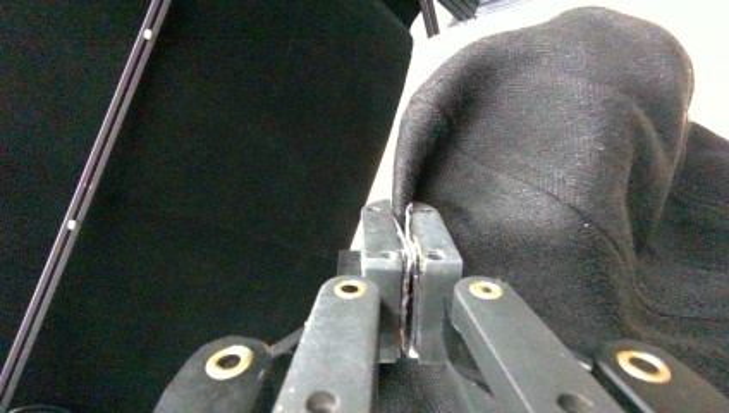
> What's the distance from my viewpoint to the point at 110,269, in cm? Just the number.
108.5
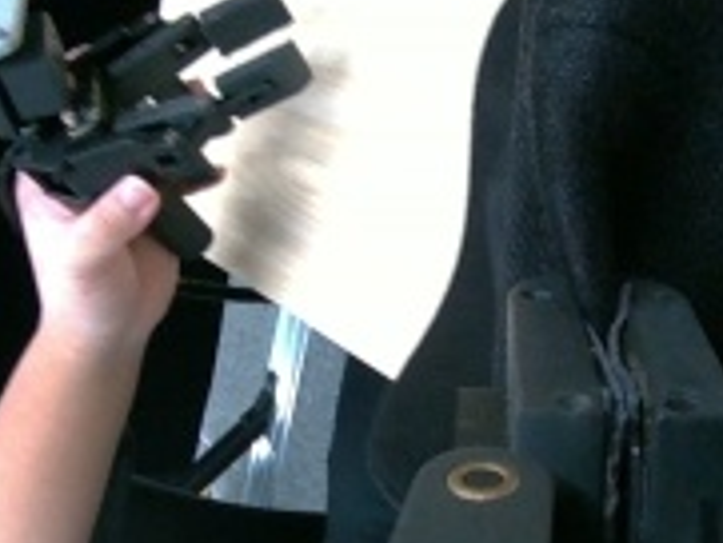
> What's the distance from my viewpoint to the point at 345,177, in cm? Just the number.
45.5
